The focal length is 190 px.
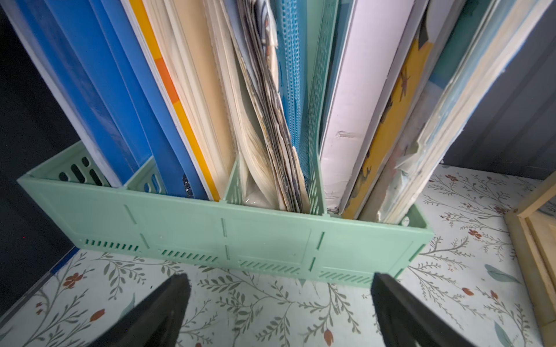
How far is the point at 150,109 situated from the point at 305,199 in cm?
14.4

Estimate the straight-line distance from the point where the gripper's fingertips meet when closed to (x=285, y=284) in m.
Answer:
0.113

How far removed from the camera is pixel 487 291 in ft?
0.678

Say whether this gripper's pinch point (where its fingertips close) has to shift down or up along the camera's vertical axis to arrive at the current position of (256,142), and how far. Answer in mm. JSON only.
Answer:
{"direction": "up", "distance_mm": 74}

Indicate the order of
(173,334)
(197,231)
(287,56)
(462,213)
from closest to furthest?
1. (173,334)
2. (287,56)
3. (197,231)
4. (462,213)

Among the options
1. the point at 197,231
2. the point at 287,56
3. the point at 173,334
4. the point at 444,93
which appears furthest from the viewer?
the point at 197,231

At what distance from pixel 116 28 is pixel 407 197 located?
8.67 inches

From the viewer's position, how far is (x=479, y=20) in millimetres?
90

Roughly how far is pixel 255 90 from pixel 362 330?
0.686 feet

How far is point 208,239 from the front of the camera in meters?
0.172

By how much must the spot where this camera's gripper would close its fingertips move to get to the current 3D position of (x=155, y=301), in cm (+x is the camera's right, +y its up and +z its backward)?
(-4.6, 0.5, 2.1)

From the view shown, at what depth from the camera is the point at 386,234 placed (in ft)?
0.486

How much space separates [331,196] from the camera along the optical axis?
0.234 metres

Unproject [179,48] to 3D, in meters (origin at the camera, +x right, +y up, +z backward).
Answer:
(-0.062, 0.075, -0.124)

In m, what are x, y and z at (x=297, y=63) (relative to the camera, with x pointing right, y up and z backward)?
(0.014, 0.073, -0.139)

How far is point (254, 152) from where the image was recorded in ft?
0.546

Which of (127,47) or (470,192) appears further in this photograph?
(470,192)

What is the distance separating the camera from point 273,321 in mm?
173

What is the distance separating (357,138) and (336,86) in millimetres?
53

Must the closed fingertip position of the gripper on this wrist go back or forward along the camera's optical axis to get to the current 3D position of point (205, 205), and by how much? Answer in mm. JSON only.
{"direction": "forward", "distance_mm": 54}

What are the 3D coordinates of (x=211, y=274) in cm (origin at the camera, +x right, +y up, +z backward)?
(-6.6, -9.6, -19.6)

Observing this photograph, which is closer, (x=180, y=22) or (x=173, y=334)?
(x=173, y=334)

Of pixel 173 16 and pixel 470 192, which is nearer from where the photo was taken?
pixel 173 16

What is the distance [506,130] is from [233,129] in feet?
1.730

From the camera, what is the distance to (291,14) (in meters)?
0.118

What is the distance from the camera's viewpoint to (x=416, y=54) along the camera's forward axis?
12.9 cm

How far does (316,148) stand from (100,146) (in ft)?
0.611
